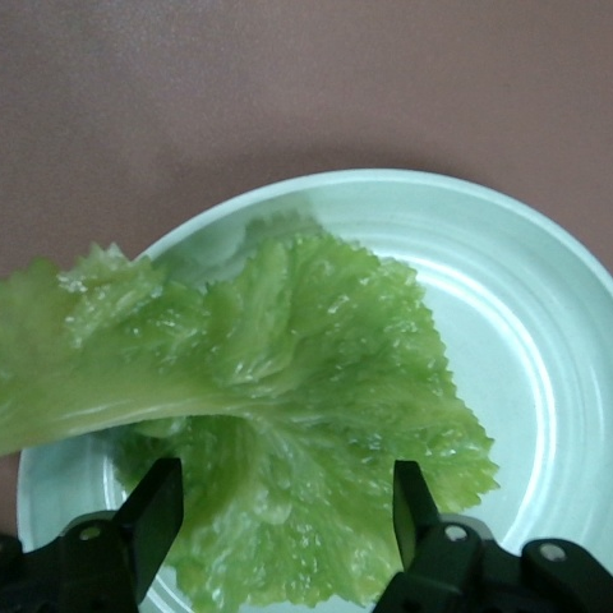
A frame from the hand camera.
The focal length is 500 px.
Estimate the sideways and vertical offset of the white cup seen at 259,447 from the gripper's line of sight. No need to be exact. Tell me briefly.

This image doesn't seem to have a white cup in it.

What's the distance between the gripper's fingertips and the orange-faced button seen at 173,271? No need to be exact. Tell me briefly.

I don't see the orange-faced button anywhere in the frame.

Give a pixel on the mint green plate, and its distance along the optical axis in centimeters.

570,370, 17 centimetres

